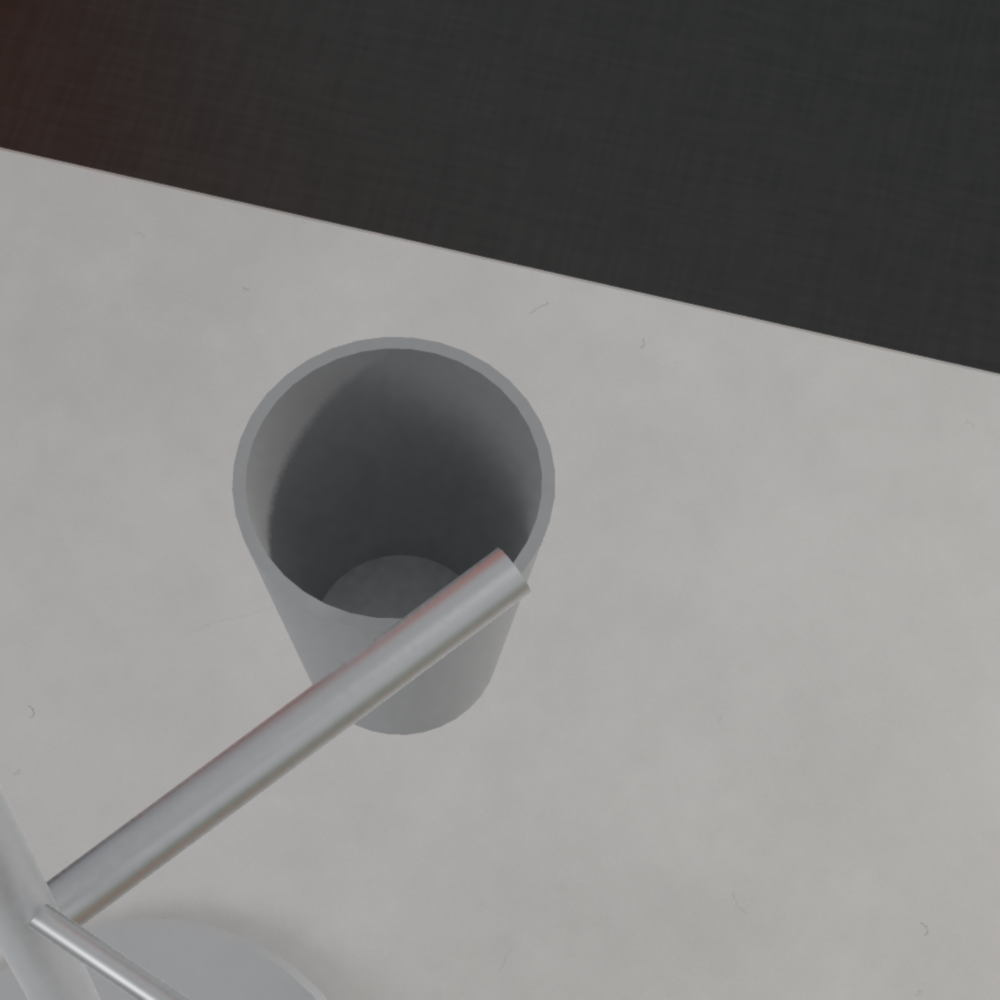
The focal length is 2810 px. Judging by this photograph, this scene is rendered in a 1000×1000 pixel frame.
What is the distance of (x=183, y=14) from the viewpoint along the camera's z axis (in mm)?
1750

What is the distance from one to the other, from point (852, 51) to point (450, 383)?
3.757 feet

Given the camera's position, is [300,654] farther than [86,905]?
Yes

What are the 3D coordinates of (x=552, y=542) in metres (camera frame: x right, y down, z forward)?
(0.017, 0.014, 0.915)

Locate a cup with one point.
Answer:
[391, 505]

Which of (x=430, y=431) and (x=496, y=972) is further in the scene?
(x=496, y=972)

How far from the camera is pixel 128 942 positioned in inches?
33.24

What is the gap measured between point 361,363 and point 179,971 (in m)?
0.265

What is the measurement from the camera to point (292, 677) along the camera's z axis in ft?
2.934

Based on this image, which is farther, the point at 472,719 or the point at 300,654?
the point at 472,719

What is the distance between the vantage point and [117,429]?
3.046 ft

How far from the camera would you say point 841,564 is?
91.4 centimetres

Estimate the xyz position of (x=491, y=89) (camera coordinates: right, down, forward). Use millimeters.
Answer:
(-5, -253, 1732)

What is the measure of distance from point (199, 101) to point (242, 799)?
1.172m

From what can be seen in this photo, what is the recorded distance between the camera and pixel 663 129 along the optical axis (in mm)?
1723

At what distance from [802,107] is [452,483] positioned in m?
1.083

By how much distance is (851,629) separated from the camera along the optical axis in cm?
90.4

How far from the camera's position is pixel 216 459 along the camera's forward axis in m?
0.925
